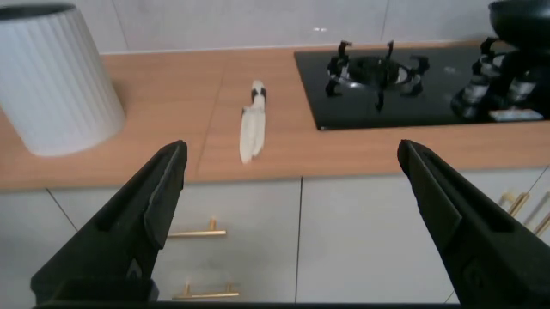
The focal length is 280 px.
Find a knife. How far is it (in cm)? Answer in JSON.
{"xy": [252, 130], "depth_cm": 45.9}
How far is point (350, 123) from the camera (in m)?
0.489
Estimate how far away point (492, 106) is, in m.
0.537
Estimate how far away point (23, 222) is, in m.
0.463
